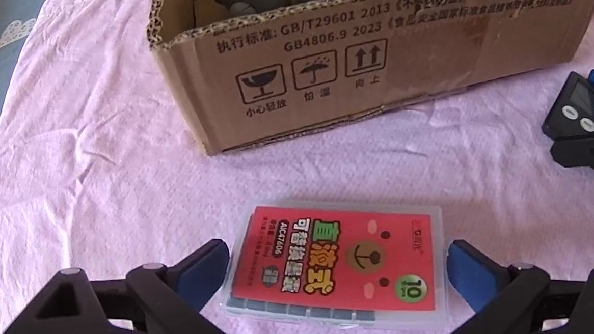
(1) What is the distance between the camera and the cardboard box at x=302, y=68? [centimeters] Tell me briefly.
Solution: Along the camera's viewing axis, the cardboard box at x=302, y=68 is 16.0 cm out.
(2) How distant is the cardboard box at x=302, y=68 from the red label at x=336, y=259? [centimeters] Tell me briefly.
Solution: From the red label at x=336, y=259 to the cardboard box at x=302, y=68 it is 8.0 cm.
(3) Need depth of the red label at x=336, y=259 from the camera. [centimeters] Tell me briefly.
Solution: The camera is separated from the red label at x=336, y=259 by 14.2 cm.
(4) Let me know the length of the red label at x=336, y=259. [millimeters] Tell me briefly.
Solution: Measured end to end, the red label at x=336, y=259 is approximately 76 mm.
